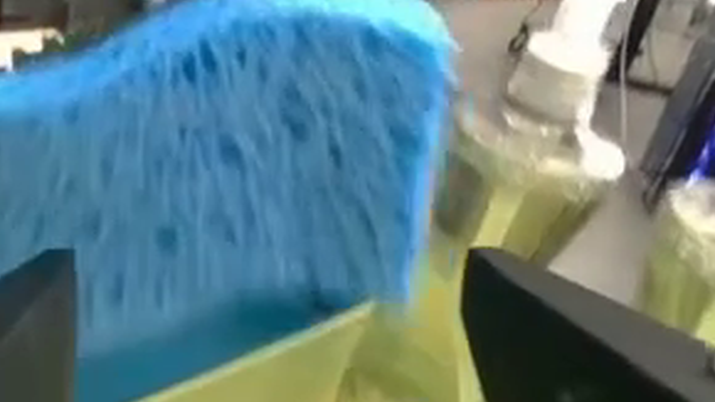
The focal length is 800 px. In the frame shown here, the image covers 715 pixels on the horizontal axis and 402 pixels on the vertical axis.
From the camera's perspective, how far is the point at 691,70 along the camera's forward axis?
2916mm

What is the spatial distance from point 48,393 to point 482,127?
21.5 centimetres

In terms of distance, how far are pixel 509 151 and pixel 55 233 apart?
0.184m

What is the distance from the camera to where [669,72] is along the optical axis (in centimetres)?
357.5

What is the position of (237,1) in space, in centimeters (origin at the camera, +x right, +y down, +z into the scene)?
(-1.7, -2.8, 10.8)

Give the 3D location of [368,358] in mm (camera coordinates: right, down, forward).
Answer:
(3, 65, 343)

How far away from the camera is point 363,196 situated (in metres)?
0.122

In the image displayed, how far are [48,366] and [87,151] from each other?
38mm

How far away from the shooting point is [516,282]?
9.8 cm

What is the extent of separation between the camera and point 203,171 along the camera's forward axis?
4.65 inches

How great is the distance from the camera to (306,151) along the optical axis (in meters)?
0.119

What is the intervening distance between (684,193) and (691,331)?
42mm

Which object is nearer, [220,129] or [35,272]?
[35,272]

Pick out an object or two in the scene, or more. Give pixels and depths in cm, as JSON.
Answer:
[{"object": "bright-blue wavy-edged sponge", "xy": [193, 166], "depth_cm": 11.8}]

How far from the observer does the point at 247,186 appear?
0.120 metres

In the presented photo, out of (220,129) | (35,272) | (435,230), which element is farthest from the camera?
(435,230)

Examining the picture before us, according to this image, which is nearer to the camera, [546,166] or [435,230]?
[546,166]

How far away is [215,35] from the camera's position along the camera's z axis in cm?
10.8
